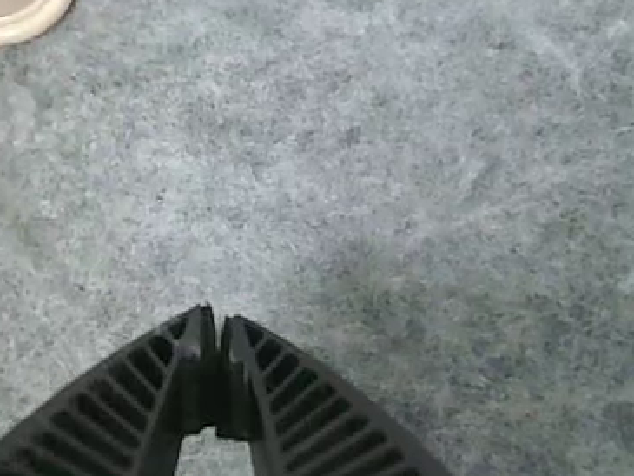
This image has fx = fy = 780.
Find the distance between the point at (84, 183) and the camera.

7.3 inches.

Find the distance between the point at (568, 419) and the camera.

6.2 inches.

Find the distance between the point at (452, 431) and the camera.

6.2 inches.

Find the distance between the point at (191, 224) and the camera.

7.0 inches.

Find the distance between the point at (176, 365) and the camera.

4.6 inches.

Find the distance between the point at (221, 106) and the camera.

7.4 inches.

